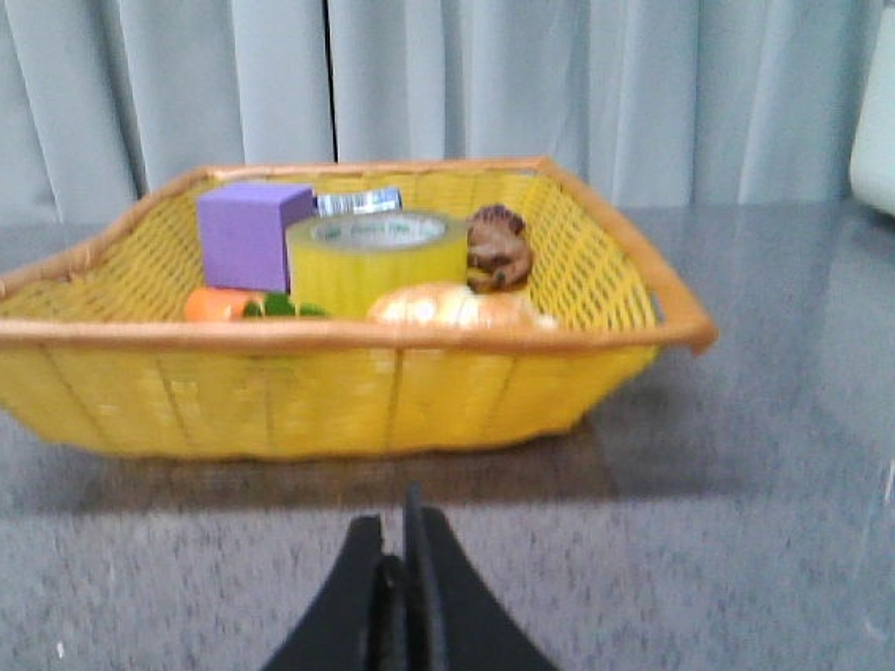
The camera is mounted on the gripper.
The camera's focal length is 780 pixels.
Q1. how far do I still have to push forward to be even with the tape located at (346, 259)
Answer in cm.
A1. 32.3 centimetres in the pointing direction.

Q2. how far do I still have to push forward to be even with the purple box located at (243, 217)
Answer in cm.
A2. 40.7 centimetres in the pointing direction.

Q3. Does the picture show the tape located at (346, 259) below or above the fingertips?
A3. The tape located at (346, 259) appears above the fingertips in the picture.

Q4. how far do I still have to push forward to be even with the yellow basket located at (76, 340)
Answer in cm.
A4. 15.1 centimetres in the pointing direction.

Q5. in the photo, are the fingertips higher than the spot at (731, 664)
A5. Yes.

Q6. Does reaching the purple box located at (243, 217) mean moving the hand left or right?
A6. It's left for the purple box located at (243, 217).

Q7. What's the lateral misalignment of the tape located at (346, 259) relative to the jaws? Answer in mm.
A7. 27 millimetres to the left, roughly.

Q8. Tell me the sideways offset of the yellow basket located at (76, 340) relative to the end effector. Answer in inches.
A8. From here, 4.3 inches to the left.

